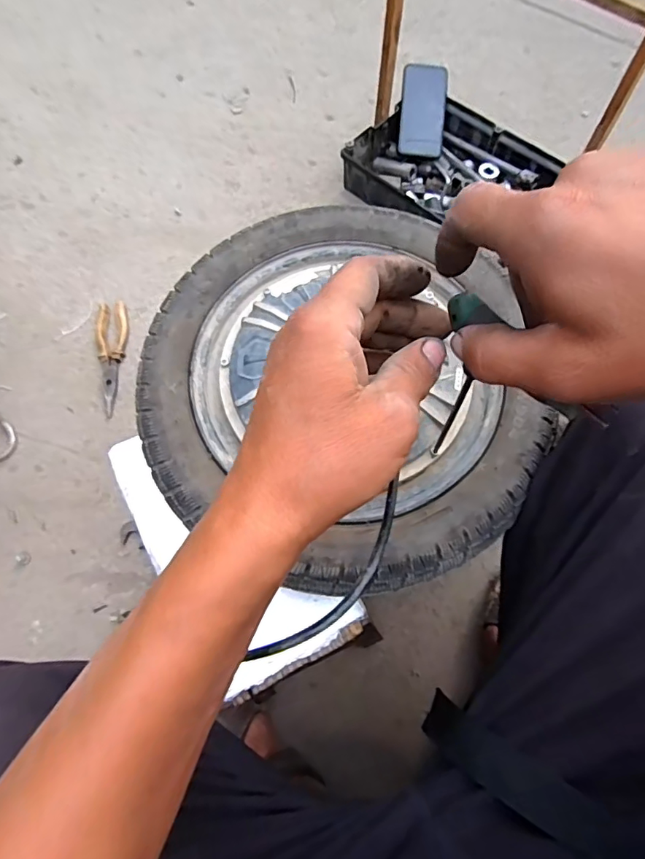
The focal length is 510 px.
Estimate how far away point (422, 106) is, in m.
0.853
